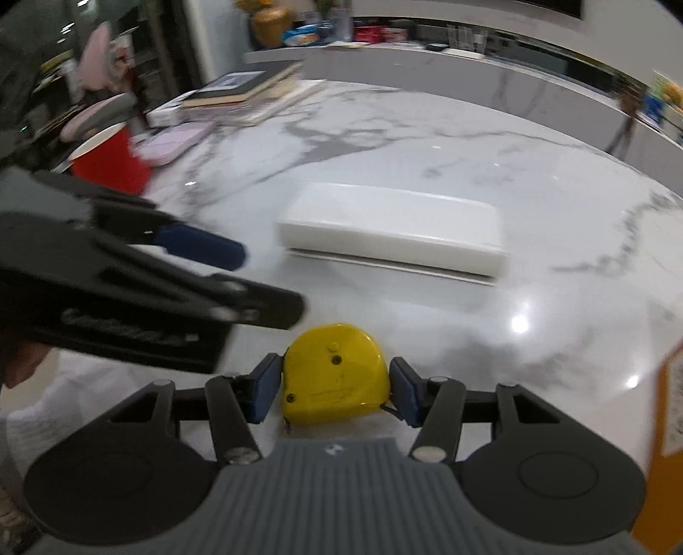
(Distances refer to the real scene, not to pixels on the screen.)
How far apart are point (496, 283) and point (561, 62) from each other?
71.37 inches

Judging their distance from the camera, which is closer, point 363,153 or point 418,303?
point 418,303

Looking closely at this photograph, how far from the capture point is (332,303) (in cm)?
20.3

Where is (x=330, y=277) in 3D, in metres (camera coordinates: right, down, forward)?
(-0.004, -0.007, 0.217)

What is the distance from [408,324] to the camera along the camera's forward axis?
0.614 ft

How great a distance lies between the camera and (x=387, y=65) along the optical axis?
1451mm

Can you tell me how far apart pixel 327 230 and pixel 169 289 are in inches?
5.56

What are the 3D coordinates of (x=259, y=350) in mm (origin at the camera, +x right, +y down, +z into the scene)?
(-46, 37, 185)

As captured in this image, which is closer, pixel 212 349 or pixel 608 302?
pixel 212 349

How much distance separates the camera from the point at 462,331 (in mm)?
180

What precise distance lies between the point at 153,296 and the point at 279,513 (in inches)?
2.26

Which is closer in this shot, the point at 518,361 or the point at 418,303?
the point at 518,361

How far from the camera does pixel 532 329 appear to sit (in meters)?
0.173

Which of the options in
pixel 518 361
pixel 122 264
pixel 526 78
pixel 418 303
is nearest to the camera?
pixel 122 264

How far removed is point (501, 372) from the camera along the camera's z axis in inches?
6.29

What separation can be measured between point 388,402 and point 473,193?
216 millimetres

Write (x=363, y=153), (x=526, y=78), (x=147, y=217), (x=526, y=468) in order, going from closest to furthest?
(x=526, y=468), (x=147, y=217), (x=363, y=153), (x=526, y=78)

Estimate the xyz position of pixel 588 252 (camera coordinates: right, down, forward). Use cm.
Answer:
(21.5, -3.0, 20.9)

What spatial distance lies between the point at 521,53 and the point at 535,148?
1538mm

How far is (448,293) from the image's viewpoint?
19.9 cm

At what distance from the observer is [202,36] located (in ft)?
5.569

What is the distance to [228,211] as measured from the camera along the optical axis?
0.281m

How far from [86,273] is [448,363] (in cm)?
17.0
